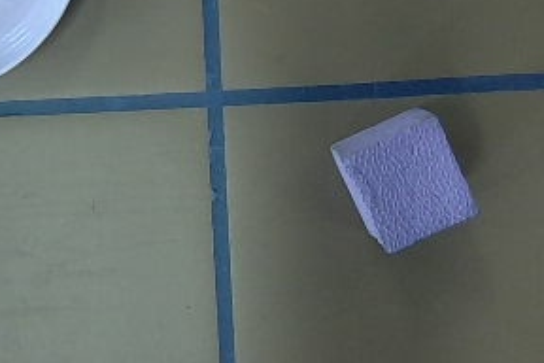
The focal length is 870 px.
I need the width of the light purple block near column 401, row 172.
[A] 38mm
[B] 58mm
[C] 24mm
B
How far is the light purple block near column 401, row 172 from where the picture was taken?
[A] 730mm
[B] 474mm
B
